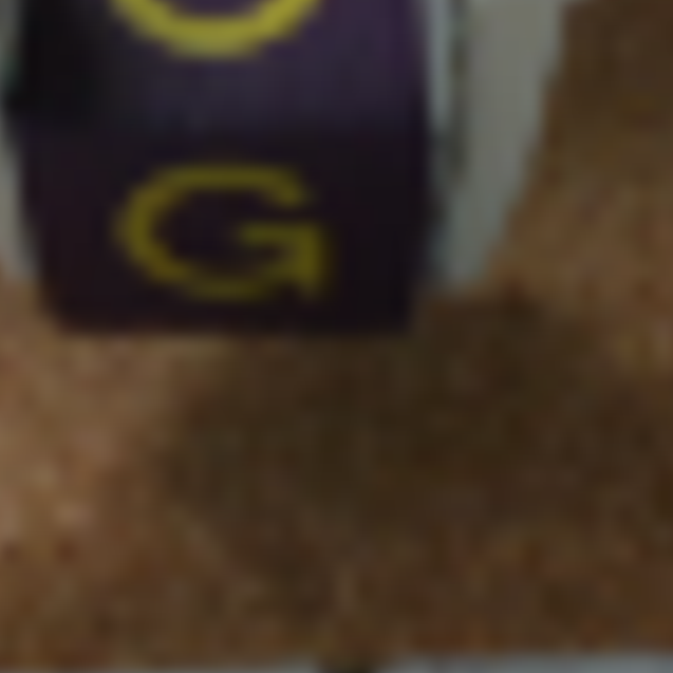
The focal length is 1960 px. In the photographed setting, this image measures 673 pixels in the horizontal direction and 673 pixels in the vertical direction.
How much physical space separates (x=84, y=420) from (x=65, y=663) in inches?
1.41

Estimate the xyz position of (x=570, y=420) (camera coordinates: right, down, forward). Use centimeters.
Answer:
(2.2, 0.8, 18.9)

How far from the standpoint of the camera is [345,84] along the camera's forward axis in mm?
171

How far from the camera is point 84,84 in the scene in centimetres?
17.1

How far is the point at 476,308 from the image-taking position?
210 mm

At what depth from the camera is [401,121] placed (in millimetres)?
169

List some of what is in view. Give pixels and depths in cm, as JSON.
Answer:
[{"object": "purple block", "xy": [233, 84], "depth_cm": 17.1}]

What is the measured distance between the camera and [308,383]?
199 mm

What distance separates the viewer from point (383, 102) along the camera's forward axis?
170 mm

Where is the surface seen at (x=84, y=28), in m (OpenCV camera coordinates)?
(-0.022, -0.028, 0.173)

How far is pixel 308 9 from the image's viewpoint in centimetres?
17.4

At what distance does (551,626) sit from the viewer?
163 mm
